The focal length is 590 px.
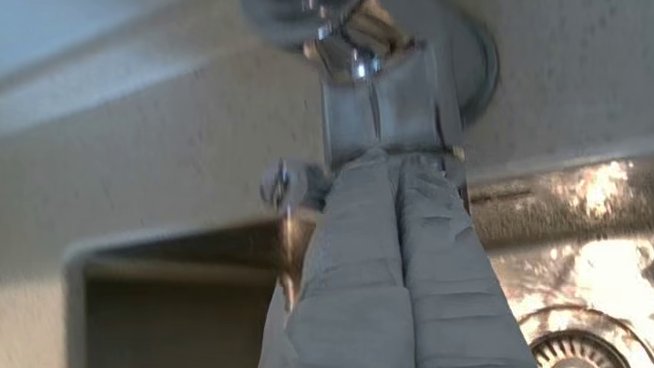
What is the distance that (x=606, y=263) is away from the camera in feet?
1.380

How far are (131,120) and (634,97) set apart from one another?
0.250 m

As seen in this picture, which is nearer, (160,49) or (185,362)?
(160,49)

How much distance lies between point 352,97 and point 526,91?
0.082m

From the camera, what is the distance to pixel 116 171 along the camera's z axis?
1.095ft

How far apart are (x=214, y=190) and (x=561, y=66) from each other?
17.0 centimetres

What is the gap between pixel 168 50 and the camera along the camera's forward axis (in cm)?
29.5

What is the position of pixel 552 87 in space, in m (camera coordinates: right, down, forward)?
(0.088, -0.037, 0.228)

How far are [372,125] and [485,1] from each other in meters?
0.092

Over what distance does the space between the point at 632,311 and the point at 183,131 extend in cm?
33.3

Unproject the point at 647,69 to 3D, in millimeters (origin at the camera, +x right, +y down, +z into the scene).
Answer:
(118, -42, 213)

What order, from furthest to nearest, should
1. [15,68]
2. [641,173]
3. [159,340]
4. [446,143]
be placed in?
[159,340]
[15,68]
[641,173]
[446,143]

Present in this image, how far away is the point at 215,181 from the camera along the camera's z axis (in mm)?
296

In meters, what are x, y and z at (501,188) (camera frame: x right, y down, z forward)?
(0.075, 0.002, 0.251)

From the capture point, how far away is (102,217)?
338 millimetres

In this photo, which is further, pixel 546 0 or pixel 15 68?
pixel 15 68

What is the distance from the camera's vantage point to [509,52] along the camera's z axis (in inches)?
9.37

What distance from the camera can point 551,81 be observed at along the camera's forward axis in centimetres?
22.9

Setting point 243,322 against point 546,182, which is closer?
point 546,182

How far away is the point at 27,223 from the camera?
0.378 m

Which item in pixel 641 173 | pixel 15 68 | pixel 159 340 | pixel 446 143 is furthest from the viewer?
pixel 159 340

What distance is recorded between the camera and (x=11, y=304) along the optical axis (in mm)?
383

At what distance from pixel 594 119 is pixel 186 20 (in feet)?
0.599
